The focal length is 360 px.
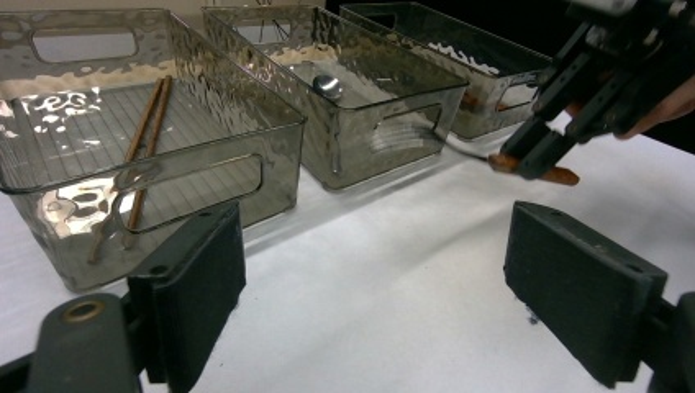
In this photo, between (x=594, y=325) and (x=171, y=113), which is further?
(x=171, y=113)

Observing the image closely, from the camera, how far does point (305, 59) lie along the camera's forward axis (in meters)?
0.508

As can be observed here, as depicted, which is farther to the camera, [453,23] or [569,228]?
[453,23]

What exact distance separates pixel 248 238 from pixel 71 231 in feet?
0.333

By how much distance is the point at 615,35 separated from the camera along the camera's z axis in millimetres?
226

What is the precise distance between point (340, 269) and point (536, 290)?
0.163 metres

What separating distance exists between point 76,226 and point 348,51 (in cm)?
36.4

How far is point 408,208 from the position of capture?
0.297 metres

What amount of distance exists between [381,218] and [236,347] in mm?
142

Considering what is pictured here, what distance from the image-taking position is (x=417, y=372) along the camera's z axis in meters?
0.192

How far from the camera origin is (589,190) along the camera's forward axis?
361mm

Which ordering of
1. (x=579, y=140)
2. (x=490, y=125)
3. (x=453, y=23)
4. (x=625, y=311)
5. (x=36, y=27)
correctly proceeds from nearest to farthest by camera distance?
(x=625, y=311) < (x=579, y=140) < (x=36, y=27) < (x=490, y=125) < (x=453, y=23)

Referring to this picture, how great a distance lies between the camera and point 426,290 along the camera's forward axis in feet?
0.770

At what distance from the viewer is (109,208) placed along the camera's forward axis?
6.91 inches

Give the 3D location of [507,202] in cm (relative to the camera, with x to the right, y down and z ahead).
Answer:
(14.6, 0.5, 32.5)

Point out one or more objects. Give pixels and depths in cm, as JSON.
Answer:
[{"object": "handle", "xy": [551, 174], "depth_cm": 28.5}]

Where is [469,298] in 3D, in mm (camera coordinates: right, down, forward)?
(81, 67, 234)

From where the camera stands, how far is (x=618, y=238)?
30.8cm
